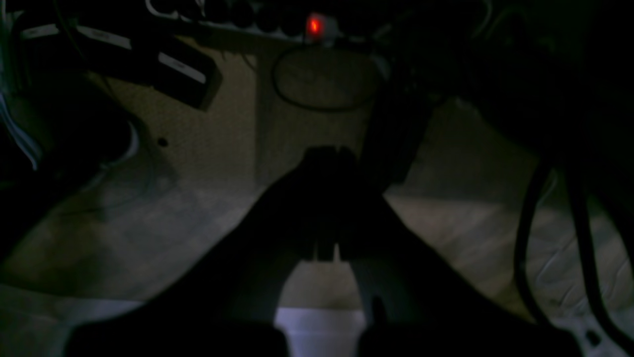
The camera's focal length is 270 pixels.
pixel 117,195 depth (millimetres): 777
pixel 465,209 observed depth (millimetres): 862
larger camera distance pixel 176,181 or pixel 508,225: pixel 508,225
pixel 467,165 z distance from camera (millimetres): 765
